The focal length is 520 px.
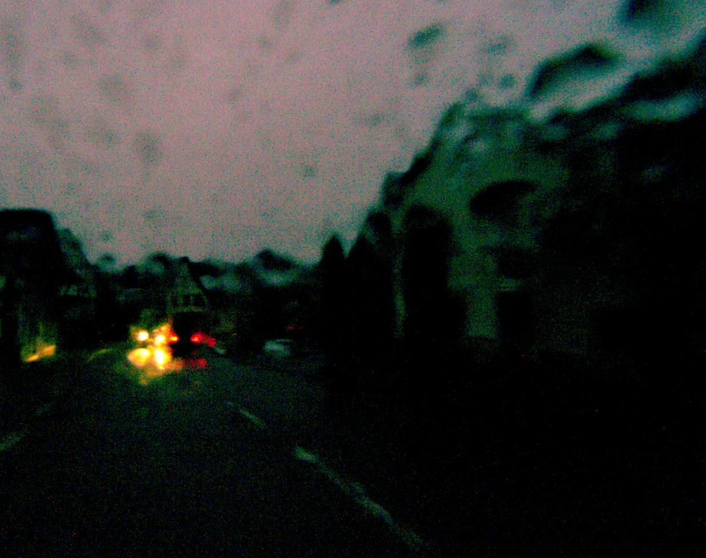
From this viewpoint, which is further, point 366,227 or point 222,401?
point 366,227

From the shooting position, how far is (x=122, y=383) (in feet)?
47.3

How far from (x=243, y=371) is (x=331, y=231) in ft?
19.6

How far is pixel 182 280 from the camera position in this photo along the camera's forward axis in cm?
5368

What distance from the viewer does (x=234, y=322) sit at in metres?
65.5

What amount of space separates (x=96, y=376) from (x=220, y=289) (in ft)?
160

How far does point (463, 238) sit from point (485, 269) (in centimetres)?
140

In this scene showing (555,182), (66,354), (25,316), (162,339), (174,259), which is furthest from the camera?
(174,259)

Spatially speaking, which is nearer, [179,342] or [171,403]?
[171,403]

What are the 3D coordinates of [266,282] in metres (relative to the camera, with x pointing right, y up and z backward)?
(-12.89, -0.34, -75.39)

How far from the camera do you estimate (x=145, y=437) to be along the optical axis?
284 inches

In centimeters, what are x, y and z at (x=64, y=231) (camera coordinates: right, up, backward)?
(-2703, 482, -4447)

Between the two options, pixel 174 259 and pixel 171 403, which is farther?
pixel 174 259

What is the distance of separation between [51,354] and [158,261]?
105 feet

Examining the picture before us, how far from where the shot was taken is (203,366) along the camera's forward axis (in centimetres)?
2066

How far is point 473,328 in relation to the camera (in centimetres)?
1878

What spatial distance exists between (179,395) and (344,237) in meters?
7.29

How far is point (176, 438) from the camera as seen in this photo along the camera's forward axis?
724cm

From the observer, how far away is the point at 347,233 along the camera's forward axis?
16517mm

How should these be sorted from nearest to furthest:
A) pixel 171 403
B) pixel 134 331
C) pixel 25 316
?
pixel 171 403, pixel 25 316, pixel 134 331

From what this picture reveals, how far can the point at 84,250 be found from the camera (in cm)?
4559

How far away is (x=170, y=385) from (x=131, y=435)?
6.75 metres

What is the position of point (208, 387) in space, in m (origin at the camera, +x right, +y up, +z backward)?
(-3.89, -2.92, -13.47)
